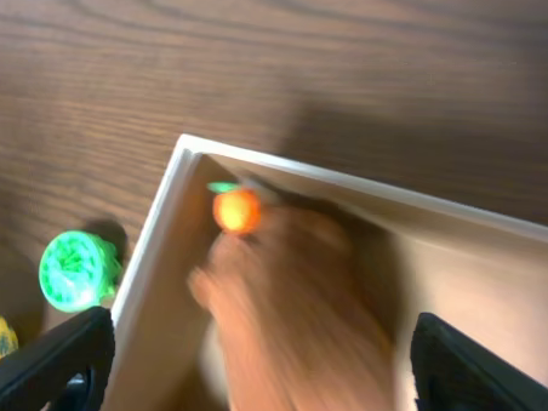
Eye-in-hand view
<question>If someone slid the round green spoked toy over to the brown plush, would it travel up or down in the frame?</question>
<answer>down</answer>
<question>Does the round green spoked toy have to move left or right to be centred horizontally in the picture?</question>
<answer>right</answer>
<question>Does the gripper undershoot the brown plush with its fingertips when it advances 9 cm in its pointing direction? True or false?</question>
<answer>false</answer>
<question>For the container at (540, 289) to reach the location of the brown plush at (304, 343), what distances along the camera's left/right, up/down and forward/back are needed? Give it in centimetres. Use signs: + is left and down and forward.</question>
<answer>(12.6, 1.1, -4.4)</answer>
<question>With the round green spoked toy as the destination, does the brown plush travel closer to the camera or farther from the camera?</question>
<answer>farther</answer>
